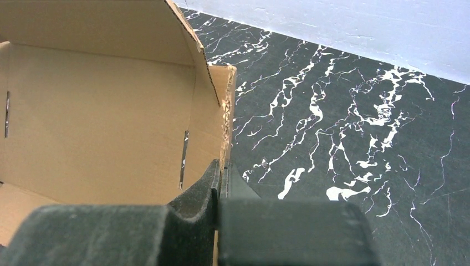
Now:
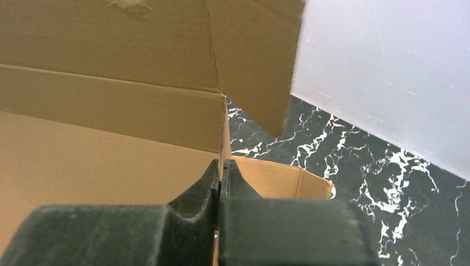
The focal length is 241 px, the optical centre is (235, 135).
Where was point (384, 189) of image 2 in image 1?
[375, 105]
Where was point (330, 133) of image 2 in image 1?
[318, 62]
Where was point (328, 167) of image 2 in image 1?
[315, 93]
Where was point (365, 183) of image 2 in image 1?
[354, 103]
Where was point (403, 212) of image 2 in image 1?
[394, 124]
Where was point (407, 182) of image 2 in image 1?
[399, 96]
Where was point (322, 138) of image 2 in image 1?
[309, 68]
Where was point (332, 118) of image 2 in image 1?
[320, 48]
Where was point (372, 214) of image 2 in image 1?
[361, 129]
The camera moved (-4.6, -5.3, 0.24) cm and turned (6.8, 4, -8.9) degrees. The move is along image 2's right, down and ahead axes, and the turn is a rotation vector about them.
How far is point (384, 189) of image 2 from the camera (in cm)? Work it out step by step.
Same point in image 1: (375, 105)
Lens distortion: small
With the camera's turn undone = (375, 105) rotated by (-6.8, -4, 8.9) degrees = (354, 154)
Disparity in y = 154 - 189 = -35 px
Pixels from centre = 154 - 135 = 19 px
Depth = (focal length * move down - pixels from centre * move ahead) / disparity = (241 * (-5.3) - 19 * 0.24) / (-35) = (-1277.3 - 4.56) / (-35) = -1281.86 / (-35) = 36.6 cm
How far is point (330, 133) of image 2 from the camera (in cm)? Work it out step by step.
Same point in image 1: (318, 62)
Lens distortion: small
With the camera's turn undone = (318, 62) rotated by (-6.8, -4, 8.9) degrees = (305, 105)
Disparity in y = 105 - 133 = -28 px
Pixels from centre = 105 - 135 = -30 px
Depth = (focal length * move down - pixels from centre * move ahead) / disparity = (241 * (-5.3) - (-30) * 0.24) / (-28) = (-1277.3 - (-7.2)) / (-28) = -1270.1 / (-28) = 45.4 cm
